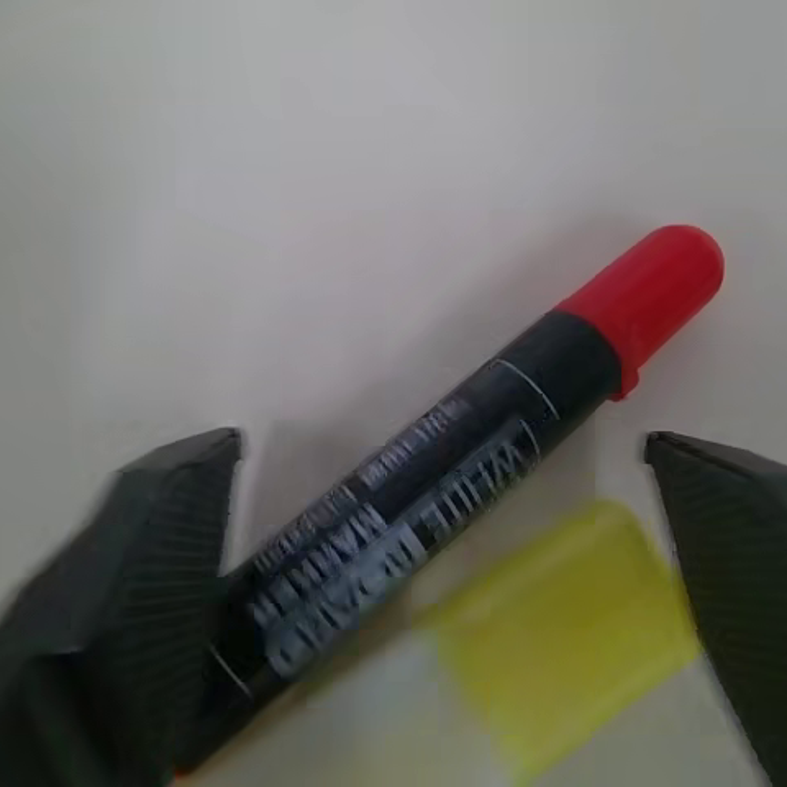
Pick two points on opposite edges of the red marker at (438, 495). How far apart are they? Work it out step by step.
Physical size ≈ 1.8 cm
Endpoints: (391, 441), (465, 526)
Size in pixels = √((465 − 391)² + (526 − 441)²) = 113 px
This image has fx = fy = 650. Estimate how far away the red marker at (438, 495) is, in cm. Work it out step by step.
Distance = focal length × physical size / size in pixels = 650 × 1.8 / 113 = 10.4 cm
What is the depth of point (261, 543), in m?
0.11
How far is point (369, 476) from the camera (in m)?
0.10
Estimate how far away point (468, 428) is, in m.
0.10
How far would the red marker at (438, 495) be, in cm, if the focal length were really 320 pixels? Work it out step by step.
Distance = focal length × physical size / size in pixels = 320 × 1.8 / 113 = 5.1 cm
